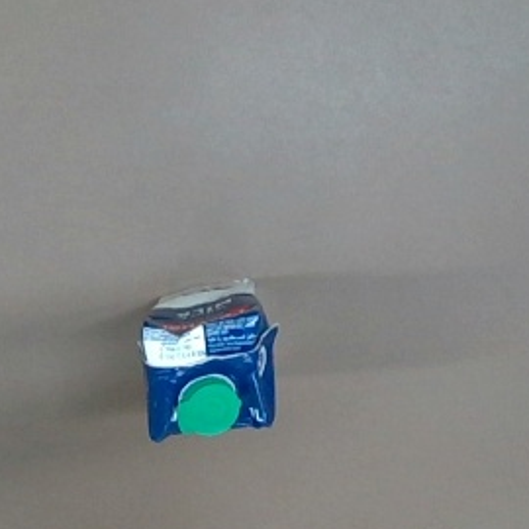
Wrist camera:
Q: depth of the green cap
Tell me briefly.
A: Maybe 40.5 cm.
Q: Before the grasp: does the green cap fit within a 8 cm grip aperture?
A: Yes.
